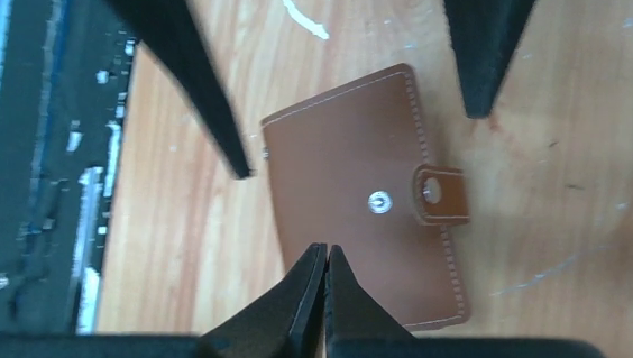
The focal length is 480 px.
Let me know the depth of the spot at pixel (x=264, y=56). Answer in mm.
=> roughly 250 millimetres
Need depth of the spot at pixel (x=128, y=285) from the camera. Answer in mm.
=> roughly 279 millimetres
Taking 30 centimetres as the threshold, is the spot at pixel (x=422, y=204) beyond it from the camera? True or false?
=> false
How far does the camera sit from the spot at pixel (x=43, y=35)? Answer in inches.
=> roughly 12.8 inches
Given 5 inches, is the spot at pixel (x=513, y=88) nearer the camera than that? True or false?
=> false
